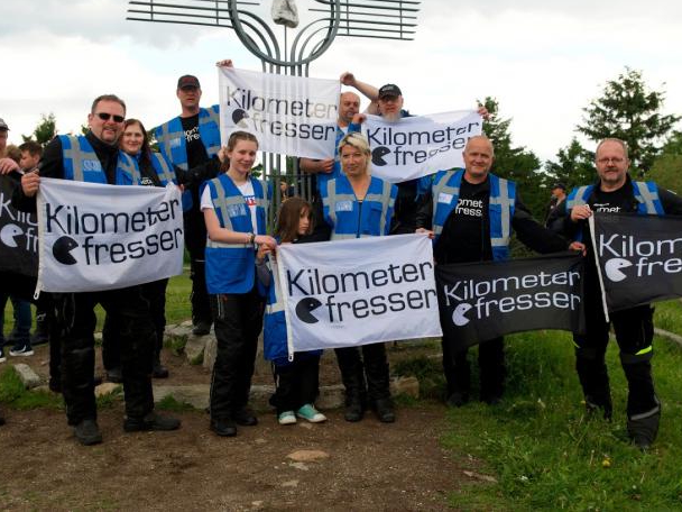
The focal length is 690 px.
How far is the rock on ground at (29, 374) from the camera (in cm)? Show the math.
Edge pixels: (19, 363), (35, 388)
True size ≈ 28.3 cm
Size in the image = √((35 − 19)² + (388 − 363)²) = 30 px
Distance = focal length × true size ÷ size in the image = 690 × 28.3 ÷ 30 = 650.9 cm
